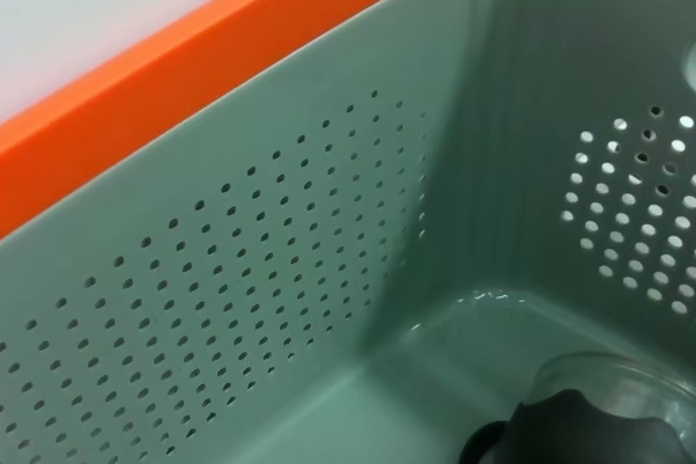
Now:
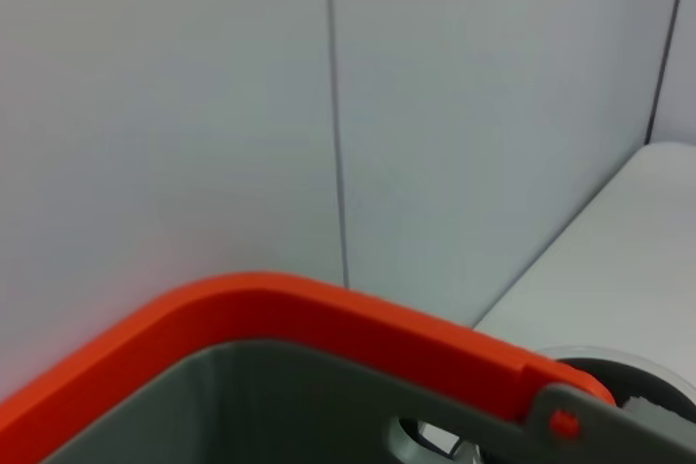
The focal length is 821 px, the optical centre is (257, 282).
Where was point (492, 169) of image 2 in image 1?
out of view
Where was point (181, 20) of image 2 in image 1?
out of view
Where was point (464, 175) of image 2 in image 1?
out of view
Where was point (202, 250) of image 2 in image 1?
out of view
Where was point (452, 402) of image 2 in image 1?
out of view
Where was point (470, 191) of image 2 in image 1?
out of view
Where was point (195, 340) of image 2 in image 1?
out of view
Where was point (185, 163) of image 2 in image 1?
out of view
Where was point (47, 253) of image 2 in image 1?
out of view
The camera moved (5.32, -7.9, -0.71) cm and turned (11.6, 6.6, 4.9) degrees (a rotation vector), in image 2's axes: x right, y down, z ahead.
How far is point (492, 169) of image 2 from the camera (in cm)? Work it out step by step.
Same point in image 1: out of view, so can't triangulate
Depth ≈ 46.0 cm
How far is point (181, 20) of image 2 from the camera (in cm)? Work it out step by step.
Same point in image 1: out of view, so can't triangulate
Depth ≈ 25.2 cm
